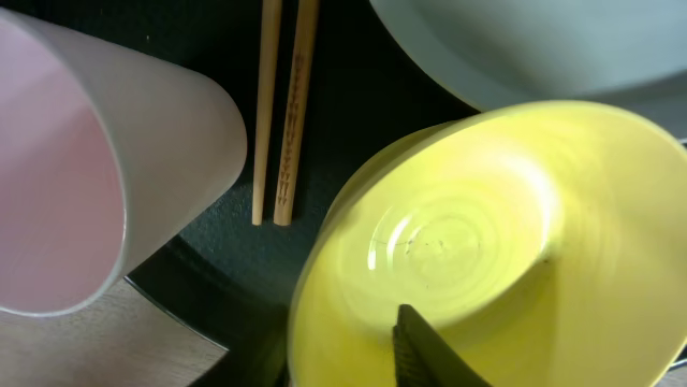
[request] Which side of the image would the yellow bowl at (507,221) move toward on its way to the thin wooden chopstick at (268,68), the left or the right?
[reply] left
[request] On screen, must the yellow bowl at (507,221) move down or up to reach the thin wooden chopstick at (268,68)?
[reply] up
